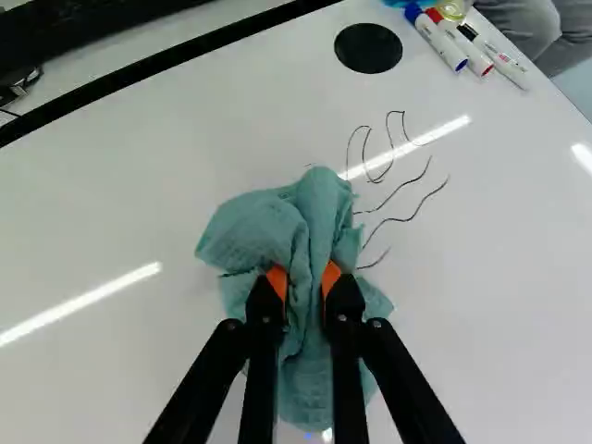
> distance camera the surface at [289, 296]
Measure in meters.
roughly 0.138 m
> What is the Euclidean distance between the surface at [265, 62] and the pens near [444, 42]? Measure in meters.
roughly 0.229 m
> the depth at the pens near [444, 42]? Measure in meters.
roughly 0.273 m
> distance camera the surface at [132, 12]
Measure in meters.
roughly 0.281 m
> Find the depth of the surface at [381, 335]. Measure in meters.
roughly 0.115 m
> What depth does the camera see the surface at [185, 205] at? Measure in meters.
roughly 0.234 m
> How far is the surface at [265, 62] from where the picture was taken? Measure in meters.
roughly 0.284 m
> Depth to the surface at [289, 275], please. Measure in meters.
roughly 0.145 m
